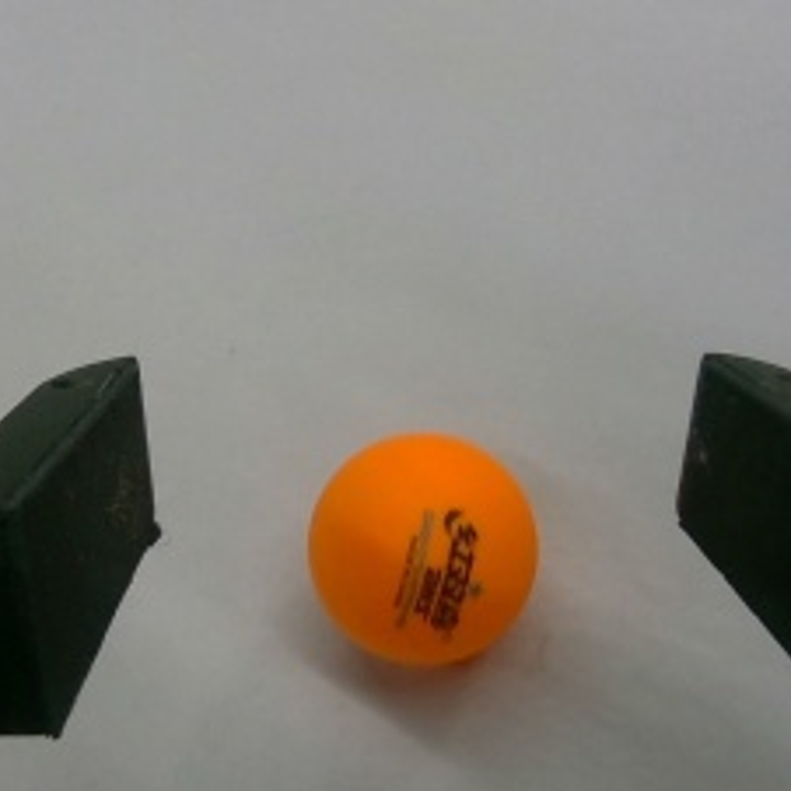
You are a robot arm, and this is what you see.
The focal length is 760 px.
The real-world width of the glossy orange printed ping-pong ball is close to 0.037 metres.
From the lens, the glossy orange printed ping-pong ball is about 0.116 metres away.
